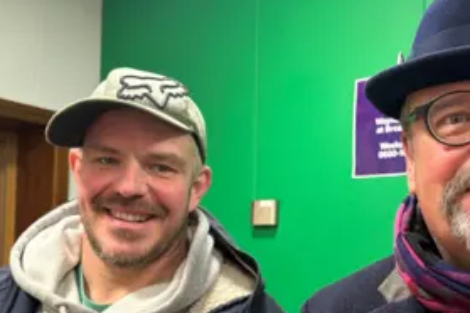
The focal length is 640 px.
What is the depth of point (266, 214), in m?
2.432
